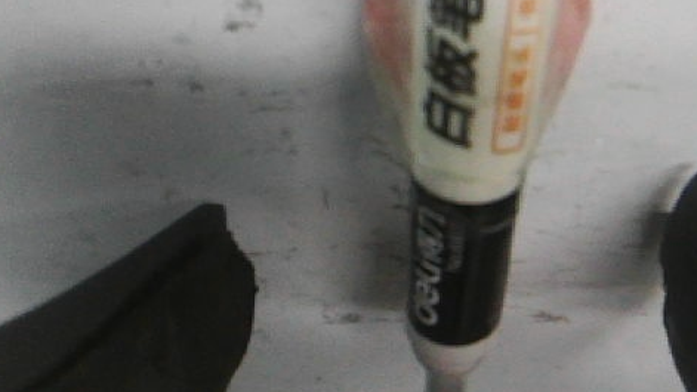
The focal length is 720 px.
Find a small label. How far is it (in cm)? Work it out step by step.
Position in the image: (460, 241)
Edges: (411, 261), (507, 271)
Apparent span = √((507 − 411)² + (271 − 261)²) = 97 px
Physical span ≈ 1.3 cm
Depth = focal length × physical span ÷ apparent span = 720 × 1.3 ÷ 97 = 9.6 cm
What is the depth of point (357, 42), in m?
0.11
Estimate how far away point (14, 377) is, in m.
0.07
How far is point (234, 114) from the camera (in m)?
0.12
